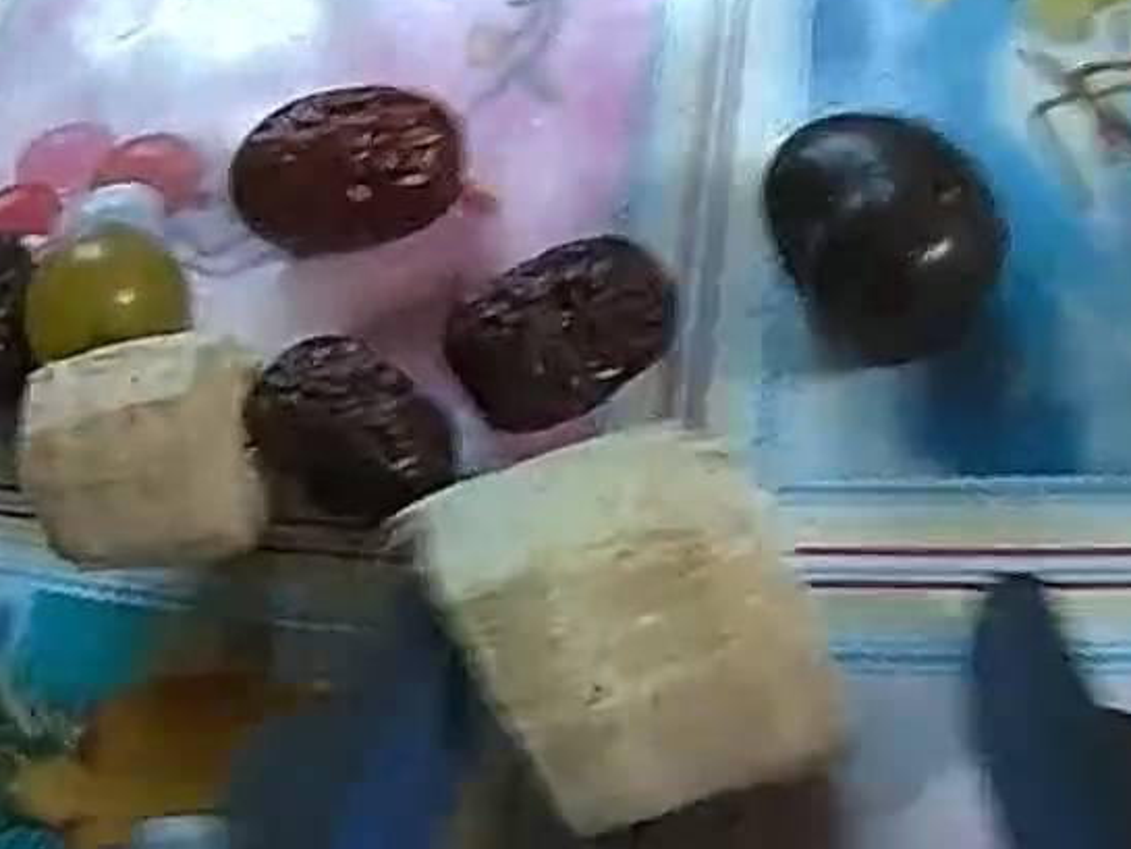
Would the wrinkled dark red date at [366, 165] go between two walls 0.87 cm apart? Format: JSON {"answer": false}
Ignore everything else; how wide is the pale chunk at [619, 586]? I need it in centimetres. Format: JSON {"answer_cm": 2.6}
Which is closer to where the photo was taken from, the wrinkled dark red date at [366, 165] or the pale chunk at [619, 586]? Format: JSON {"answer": "pale chunk"}
